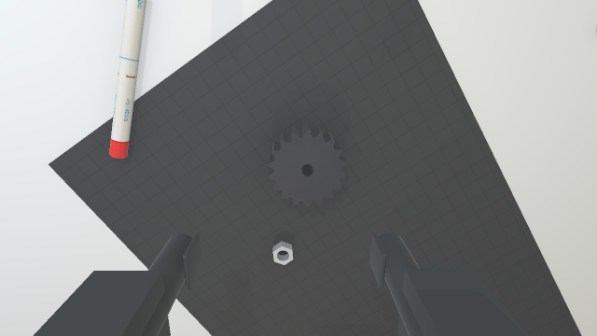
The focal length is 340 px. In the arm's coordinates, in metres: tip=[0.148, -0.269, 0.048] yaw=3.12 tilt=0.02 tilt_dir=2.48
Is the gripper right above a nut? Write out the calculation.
Nut: pixel (281, 258)
Spot straight below the gripper: (285, 191)
Gap right in the image ≈ -0.004 m
Gap up in the image ≈ -0.047 m
Image right, in the arm's axes = (cos(yaw), sin(yaw)) = (cos(3.12), sin(3.12)) = (-1.000, 0.022)
Image up, in the arm's axes = (-sin(yaw), cos(yaw)) = (-0.022, -1.000)
Move = gap right × image right + gap up × image up = -0.004 × (-1.000, 0.022) + (-0.047) × (-0.022, -1.000) = (0.005, 0.047) m
Target = tip + move = (0.148, -0.269) + (0.005, 0.047) = (0.153, -0.222) m
Length of the move = √(0.005² + 0.047²) = 0.047 m
Lined up (within 0.02 m)? 0.047 ≥ 0.02, so no
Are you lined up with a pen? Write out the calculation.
Pen: pixel (127, 76)
Spot straight below the gripper: (285, 191)
Gap right in the image ≈ -0.087 m
Gap up in the image ≈ 0.072 m
Image right, in the arm's axes = (cos(yaw), sin(yaw)) = (cos(3.12), sin(3.12)) = (-1.000, 0.022)
Image up, in the arm's axes = (-sin(yaw), cos(yaw)) = (-0.022, -1.000)
Move = gap right × image right + gap up × image up = -0.087 × (-1.000, 0.022) + 0.072 × (-0.022, -1.000) = (0.085, -0.074) m
Target = tip + move = (0.148, -0.269) + (0.085, -0.074) = (0.233, -0.343) m
Length of the move = √(0.085² + (-0.074)²) = 0.113 m
Lined up (within 0.02 m)? 0.113 ≥ 0.02, so no
